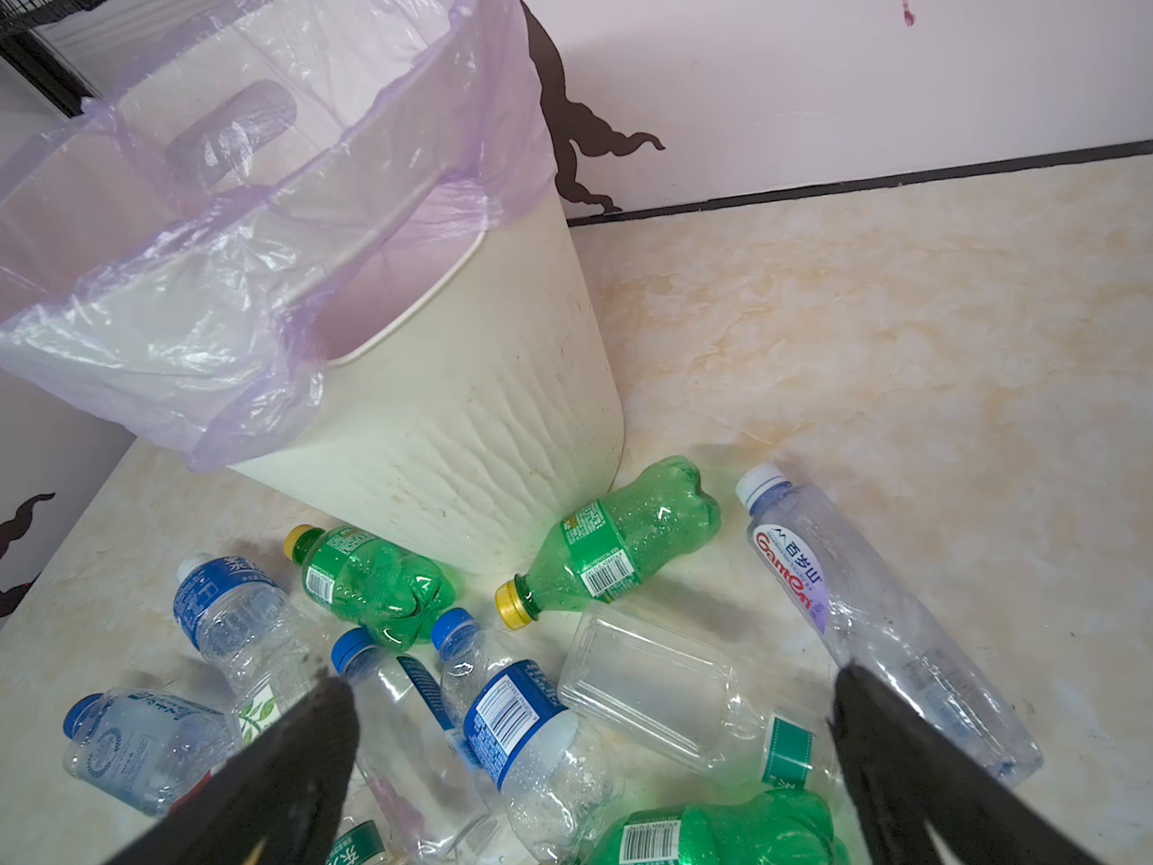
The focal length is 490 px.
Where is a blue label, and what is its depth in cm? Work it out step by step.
Position in the image: (518, 701)
Edges: (479, 694), (531, 737)
Size in pixels = √((531 - 479)² + (737 - 694)²) = 67 px
True size ≈ 3.8 cm
Depth = focal length × true size / size in pixels = 490 × 3.8 / 67 = 27.8 cm
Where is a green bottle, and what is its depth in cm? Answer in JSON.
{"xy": [382, 588], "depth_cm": 35.1}
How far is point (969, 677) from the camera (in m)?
0.25
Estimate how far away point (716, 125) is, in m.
0.51
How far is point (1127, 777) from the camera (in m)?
0.24
